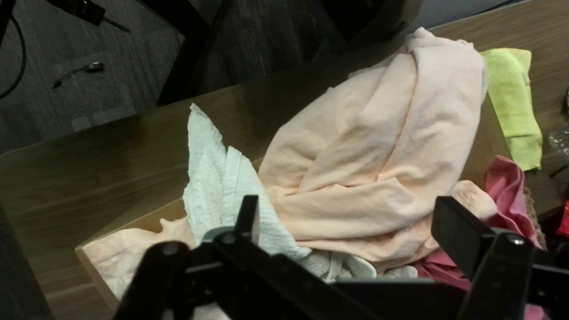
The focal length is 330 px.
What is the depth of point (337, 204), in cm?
29.5
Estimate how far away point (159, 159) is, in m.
0.590
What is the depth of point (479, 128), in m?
0.327
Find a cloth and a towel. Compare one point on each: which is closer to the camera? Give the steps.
Cloth: at (508, 61), depth: about 55.1 cm
Towel: at (224, 179), depth: about 31.5 cm
Comparison: 31.5 < 55.1
Closer to the camera: towel
